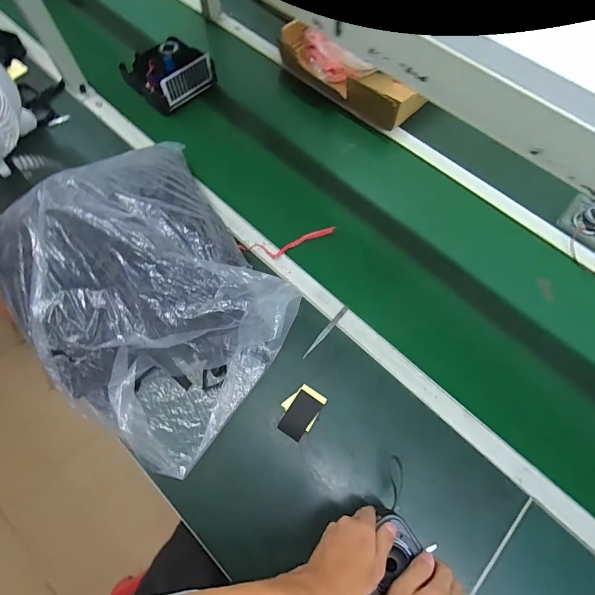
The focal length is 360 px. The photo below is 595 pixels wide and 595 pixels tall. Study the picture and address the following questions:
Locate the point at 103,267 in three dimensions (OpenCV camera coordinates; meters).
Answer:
(-0.310, -0.048, 0.578)

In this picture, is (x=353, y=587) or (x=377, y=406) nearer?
(x=353, y=587)

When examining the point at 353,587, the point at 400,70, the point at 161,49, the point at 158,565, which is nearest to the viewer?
the point at 400,70

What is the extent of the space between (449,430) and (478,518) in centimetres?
13.1

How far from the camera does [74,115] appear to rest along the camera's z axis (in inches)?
33.33

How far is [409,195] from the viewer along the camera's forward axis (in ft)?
2.811

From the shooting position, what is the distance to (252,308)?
0.542 meters

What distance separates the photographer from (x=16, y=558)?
1.119m

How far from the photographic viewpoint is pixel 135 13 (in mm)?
1127

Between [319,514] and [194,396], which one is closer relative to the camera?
[319,514]

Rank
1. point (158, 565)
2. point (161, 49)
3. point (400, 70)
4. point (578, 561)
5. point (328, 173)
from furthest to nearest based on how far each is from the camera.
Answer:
point (161, 49), point (328, 173), point (158, 565), point (578, 561), point (400, 70)

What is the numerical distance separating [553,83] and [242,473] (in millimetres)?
599

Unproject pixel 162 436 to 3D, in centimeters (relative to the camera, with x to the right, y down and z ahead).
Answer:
(-22.4, 23.1, 60.0)

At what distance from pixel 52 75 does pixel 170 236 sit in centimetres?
72.1

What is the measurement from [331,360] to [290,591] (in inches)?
13.28

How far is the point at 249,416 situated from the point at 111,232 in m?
0.367

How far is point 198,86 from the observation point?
0.872 meters

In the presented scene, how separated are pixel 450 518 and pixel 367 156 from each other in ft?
2.525

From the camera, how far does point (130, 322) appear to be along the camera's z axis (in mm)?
545

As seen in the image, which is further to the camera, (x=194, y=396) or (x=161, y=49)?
(x=161, y=49)

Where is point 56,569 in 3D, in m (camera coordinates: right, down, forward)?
(-0.760, 0.859, 1.141)

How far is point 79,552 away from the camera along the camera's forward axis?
118.4cm

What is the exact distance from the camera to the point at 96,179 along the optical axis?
24.84 inches
